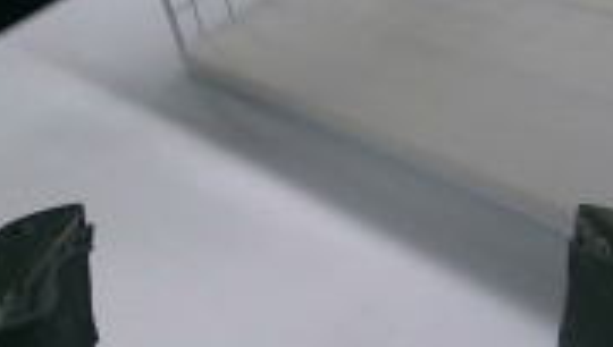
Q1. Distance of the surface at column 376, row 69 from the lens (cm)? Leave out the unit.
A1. 38.1

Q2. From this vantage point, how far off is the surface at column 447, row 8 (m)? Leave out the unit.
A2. 0.412

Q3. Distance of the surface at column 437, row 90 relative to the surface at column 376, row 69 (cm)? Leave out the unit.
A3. 3.8

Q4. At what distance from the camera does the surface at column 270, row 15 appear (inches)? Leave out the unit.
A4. 17.7

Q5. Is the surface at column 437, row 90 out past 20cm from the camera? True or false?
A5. true

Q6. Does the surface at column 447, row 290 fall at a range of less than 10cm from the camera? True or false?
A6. false

